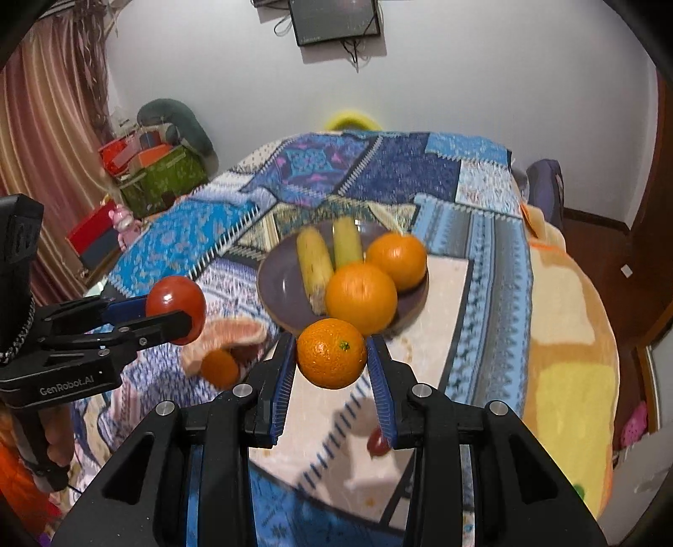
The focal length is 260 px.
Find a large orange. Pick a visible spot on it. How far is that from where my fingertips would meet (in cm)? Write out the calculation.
Where the fingertips would meet: at (330, 350), depth ≈ 12.9 cm
Large orange: at (361, 295), depth ≈ 21.2 cm
Ahead = object depth - fingertip depth = 21.2 - 12.9 = 8.3 cm
Right of the fingertips ≈ 2.5 cm
Down from the fingertips ≈ -2.3 cm
Straight-line distance = sqrt(ahead^2 + right^2 + down^2) = sqrt(8.3^2 + 2.5^2 + (-2.3)^2) = 9.0 cm
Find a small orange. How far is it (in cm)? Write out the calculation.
Pixel: (330, 346)
Edge pixels: (331, 318), (331, 389)
Apparent span = 389 - 318 = 71 px
Real span ≈ 3.2 cm
Distance = focal length * real span / apparent span = 260 * 3.2 / 71 = 11.7 cm
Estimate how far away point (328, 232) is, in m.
0.354
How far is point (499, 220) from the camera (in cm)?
34.2
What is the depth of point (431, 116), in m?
1.044
